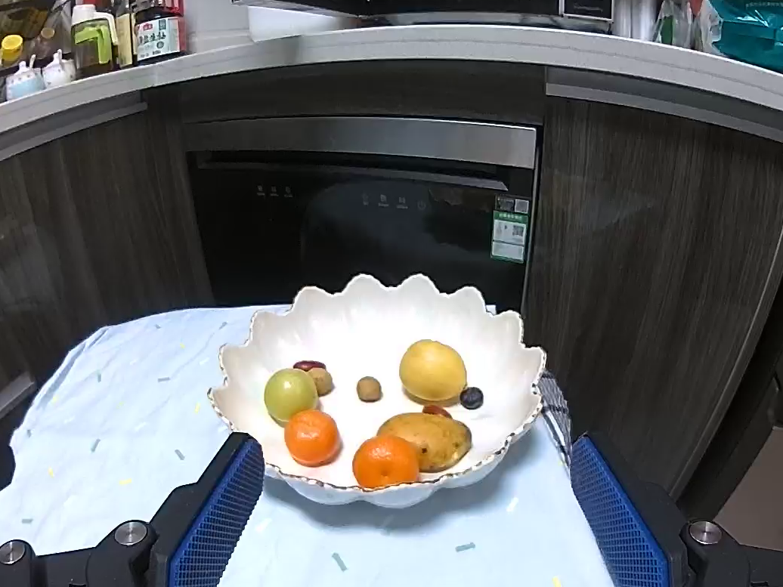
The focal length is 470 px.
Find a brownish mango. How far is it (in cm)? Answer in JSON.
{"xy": [425, 441], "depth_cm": 34.8}
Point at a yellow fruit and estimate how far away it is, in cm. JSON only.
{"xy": [433, 369], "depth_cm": 40.8}
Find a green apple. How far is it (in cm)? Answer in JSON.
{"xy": [291, 394], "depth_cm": 38.9}
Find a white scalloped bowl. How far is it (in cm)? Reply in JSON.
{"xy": [380, 311], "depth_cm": 50.6}
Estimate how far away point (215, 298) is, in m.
0.873
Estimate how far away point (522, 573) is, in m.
0.281
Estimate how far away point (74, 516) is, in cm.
29.7
